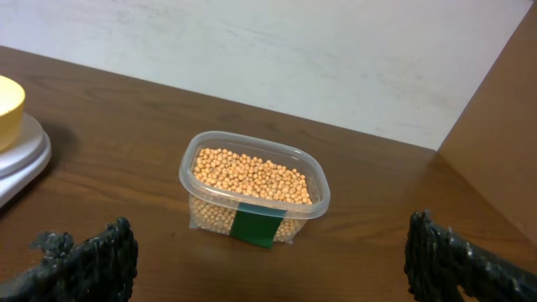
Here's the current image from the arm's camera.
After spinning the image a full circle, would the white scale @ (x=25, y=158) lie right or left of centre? left
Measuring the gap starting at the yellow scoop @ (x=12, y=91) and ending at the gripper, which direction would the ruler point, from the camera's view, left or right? right
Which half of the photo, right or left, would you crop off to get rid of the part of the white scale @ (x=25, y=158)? left
